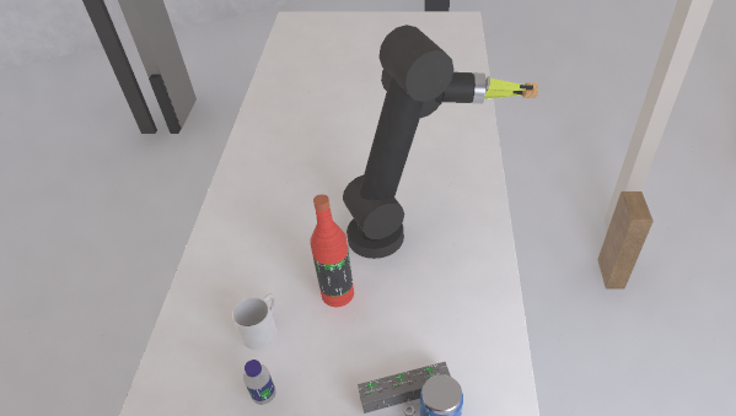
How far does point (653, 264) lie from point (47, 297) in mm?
2550

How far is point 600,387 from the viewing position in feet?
6.38

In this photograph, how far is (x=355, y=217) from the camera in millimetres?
1331

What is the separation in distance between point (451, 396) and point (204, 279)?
26.78 inches

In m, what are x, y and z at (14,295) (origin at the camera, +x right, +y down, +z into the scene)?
(-1.459, 0.364, 2.467)

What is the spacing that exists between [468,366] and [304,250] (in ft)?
1.67

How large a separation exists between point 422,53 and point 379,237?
18.08 inches

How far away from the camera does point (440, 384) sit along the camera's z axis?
102.3 cm

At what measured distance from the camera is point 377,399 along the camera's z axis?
107.6 centimetres

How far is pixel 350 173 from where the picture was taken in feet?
5.33

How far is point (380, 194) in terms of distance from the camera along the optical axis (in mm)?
1288

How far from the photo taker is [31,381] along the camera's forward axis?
2.16 meters

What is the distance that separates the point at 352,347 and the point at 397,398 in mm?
168

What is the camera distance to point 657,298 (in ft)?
7.21

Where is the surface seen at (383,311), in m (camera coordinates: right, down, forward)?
(0.037, 0.234, 1.273)

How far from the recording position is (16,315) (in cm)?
238.6

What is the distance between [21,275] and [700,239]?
297.1 centimetres

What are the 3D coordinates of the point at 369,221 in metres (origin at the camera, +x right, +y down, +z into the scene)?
(0.004, 0.031, 1.297)
